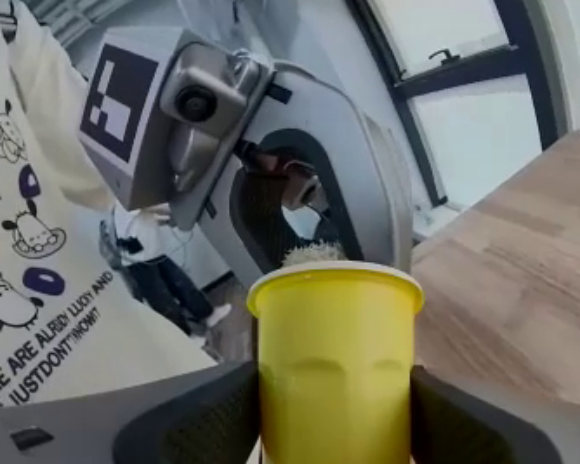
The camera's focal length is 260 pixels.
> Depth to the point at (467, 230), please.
About 13.2 in
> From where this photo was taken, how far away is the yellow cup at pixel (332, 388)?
About 2.7 in
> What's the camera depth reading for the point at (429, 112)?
About 45.3 in
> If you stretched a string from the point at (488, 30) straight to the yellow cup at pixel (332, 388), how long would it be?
About 45.2 in
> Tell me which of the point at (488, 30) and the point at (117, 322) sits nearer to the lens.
The point at (117, 322)
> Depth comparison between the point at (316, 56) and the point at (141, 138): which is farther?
The point at (316, 56)
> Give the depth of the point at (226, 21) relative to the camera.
About 61.4 in
